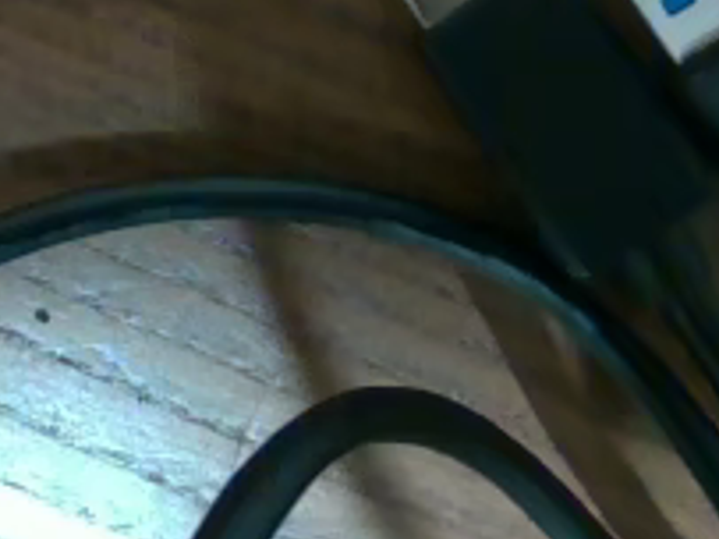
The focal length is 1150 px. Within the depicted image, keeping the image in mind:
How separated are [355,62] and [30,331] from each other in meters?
0.042

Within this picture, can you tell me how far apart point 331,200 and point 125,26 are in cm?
2.5

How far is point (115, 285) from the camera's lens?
0.114 metres

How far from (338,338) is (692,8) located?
0.043 meters

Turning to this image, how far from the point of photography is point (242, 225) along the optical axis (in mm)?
115

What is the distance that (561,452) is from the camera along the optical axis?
0.419 feet

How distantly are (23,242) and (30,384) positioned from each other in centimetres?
1.6

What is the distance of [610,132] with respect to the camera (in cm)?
11.1

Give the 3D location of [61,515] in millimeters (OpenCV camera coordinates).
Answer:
(-32, 26, 119)

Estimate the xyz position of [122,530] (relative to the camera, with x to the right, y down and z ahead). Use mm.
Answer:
(-25, 28, 121)

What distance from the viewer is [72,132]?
0.359 feet

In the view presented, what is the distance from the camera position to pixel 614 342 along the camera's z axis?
0.122 m

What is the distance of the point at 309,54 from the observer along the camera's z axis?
0.112m

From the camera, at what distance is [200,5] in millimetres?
109

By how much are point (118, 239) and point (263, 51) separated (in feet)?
0.075

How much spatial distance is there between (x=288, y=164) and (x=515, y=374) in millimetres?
32

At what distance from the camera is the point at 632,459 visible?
129mm

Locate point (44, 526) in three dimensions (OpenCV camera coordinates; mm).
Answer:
(-34, 28, 119)
